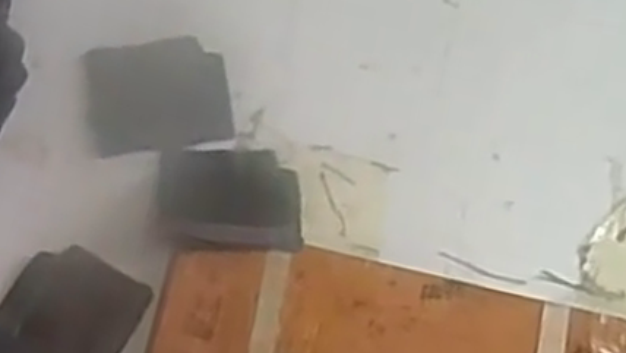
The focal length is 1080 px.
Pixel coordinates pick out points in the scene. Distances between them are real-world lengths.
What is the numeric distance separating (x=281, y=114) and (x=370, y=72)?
4.2 cm

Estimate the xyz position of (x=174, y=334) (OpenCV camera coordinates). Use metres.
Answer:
(-0.051, 0.058, 0.394)

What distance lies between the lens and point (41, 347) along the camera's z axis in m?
0.398

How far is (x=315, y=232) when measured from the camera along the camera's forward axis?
42.1 centimetres

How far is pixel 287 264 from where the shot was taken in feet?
1.330

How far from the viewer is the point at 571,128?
44.5 cm

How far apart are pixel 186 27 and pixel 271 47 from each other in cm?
3.7

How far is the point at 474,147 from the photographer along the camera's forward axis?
0.439 m

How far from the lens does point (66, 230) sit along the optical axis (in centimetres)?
41.4

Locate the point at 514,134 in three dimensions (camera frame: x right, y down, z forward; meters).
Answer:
(0.080, -0.017, 0.442)

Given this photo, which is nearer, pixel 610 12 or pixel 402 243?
pixel 402 243

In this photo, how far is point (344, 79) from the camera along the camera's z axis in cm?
44.6

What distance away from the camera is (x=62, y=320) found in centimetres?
40.2

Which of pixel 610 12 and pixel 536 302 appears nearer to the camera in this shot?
pixel 536 302

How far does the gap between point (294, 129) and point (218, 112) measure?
0.104 feet

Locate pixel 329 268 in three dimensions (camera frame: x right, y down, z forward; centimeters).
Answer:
(0.6, 3.4, 40.6)

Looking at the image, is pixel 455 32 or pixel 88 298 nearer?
pixel 88 298

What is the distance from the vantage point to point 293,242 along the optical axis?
1.341 ft

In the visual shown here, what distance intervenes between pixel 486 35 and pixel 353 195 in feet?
0.298

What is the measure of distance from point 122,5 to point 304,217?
0.396ft

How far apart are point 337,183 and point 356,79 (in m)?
0.046
